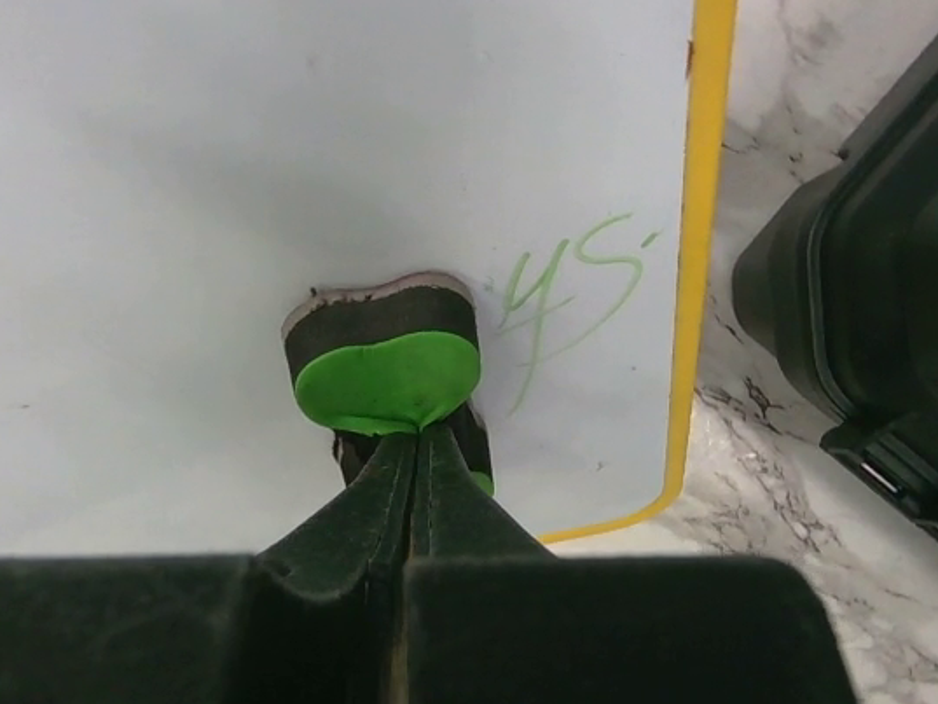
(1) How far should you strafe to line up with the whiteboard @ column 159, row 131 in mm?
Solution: Roughly 41 mm to the left.
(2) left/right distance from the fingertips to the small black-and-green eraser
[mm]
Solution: 7 mm to the left, roughly.
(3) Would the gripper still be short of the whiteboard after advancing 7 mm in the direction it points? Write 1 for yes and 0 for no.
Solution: 1
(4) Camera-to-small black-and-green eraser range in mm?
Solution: Roughly 135 mm from the viewpoint.
